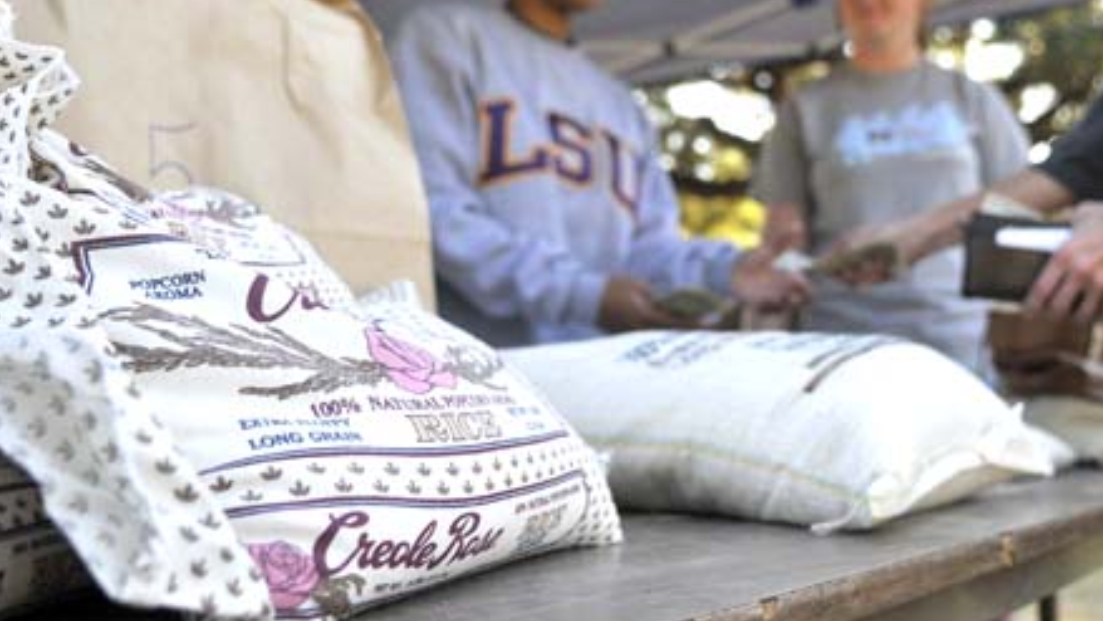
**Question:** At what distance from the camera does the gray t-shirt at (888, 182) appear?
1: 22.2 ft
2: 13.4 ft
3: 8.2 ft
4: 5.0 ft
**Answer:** 2

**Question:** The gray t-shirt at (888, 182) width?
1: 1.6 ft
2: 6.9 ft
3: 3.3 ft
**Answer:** 1

